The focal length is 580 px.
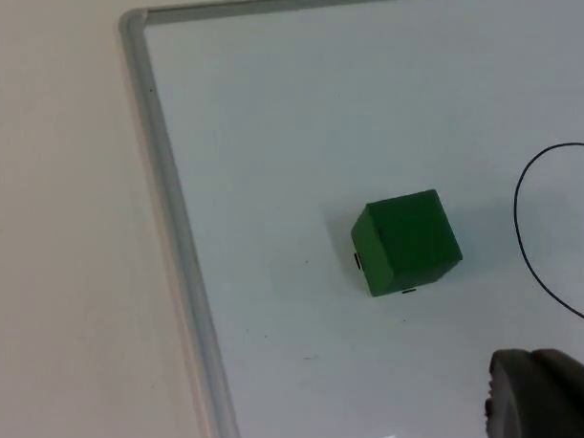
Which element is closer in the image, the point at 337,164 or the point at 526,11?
the point at 337,164

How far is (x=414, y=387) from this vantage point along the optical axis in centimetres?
37.9

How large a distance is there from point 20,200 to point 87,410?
0.148 m

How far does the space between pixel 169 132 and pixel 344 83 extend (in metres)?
0.148

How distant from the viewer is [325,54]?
49.1 cm

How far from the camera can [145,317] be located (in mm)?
375

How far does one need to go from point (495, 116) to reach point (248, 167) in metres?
0.214

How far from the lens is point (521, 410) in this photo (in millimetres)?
93

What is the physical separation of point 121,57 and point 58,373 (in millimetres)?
243

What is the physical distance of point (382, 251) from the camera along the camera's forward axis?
1.185 feet

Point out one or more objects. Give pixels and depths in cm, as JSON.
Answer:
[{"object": "green cube", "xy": [408, 242], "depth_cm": 36.2}]

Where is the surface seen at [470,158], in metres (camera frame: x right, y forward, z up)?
(0.142, 0.466, 0.048)

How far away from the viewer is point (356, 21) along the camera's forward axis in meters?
0.512

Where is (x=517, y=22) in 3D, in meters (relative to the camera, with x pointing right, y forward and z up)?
(0.205, 0.540, 0.179)

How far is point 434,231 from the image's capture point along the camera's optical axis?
366mm

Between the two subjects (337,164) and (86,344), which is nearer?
(86,344)

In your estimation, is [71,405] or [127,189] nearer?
[71,405]

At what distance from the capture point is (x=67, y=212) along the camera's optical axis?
399 mm
